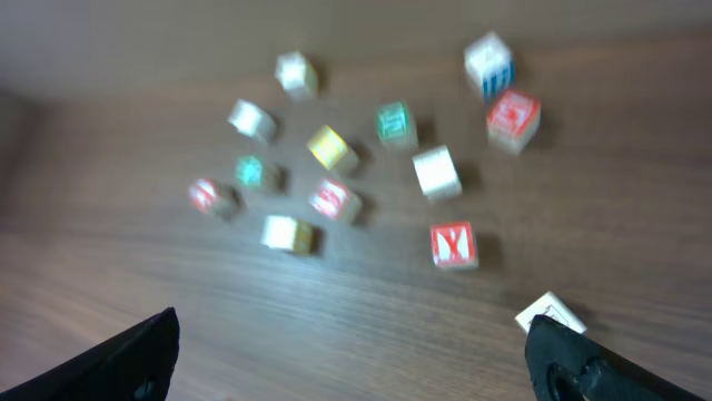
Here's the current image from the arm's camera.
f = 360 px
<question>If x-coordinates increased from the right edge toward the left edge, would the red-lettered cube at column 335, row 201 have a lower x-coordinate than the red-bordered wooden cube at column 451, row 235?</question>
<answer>no</answer>
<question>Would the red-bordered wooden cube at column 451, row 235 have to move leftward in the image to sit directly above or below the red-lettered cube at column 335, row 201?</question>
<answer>yes</answer>
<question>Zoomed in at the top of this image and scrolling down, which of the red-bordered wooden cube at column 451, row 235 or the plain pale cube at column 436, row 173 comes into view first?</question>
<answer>the plain pale cube</answer>
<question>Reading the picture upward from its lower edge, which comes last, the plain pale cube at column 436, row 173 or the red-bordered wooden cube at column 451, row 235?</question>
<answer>the plain pale cube</answer>
